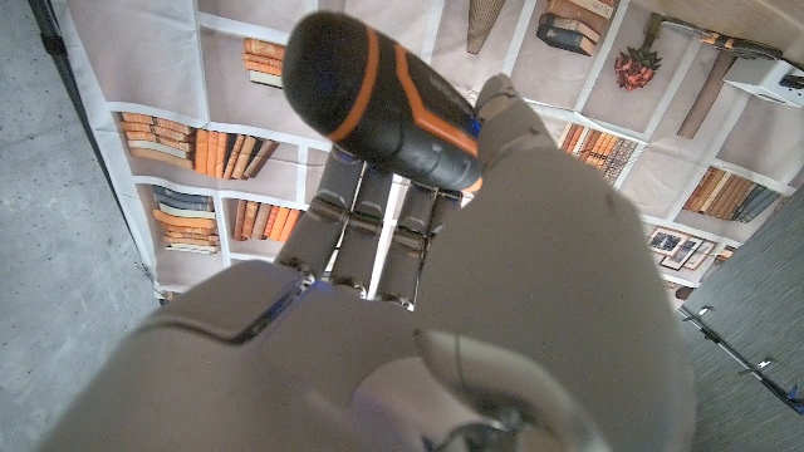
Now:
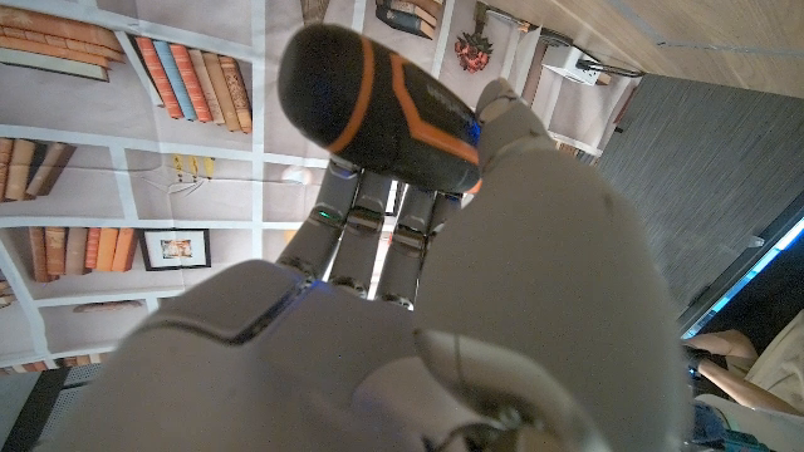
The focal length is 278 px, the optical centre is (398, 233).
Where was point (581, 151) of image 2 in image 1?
[760, 186]
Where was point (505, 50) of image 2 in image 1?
[677, 65]
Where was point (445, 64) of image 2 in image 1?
[599, 81]
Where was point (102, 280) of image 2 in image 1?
[270, 246]
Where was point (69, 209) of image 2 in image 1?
[265, 189]
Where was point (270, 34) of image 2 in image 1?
[436, 56]
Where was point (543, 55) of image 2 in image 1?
[727, 70]
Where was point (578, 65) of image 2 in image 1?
[783, 82]
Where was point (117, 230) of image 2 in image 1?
[289, 210]
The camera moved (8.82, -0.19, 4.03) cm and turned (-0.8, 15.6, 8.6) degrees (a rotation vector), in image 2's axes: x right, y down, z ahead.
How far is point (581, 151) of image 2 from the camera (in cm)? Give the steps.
Same point in image 1: (760, 186)
Lens distortion: small
With the camera's turn undone = (760, 186) rotated by (0.8, -15.6, -8.6) degrees = (600, 157)
Shift in x = 600 - 581 = 19 px
Pixels from centre = 600 - 398 = 202 px
Depth = (focal length * move right - pixels from centre * move ahead) / shift = (278 * 8.82 - 202 * 4.03) / 19 = (2451.96 - 814.06) / 19 = 1637.9 / 19 = 86.2 cm
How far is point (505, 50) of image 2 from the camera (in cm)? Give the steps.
Same point in image 1: (677, 65)
Lens distortion: small, but non-square pixels can throw off triangulation
Estimated depth ~ 60.1 cm
